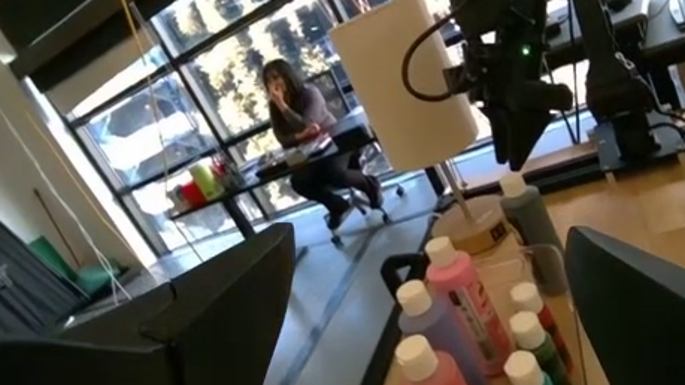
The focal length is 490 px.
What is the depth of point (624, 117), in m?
0.77
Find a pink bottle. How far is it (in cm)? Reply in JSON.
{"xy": [449, 275], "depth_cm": 49.4}
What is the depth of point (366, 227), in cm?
342.3
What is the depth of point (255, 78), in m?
3.90
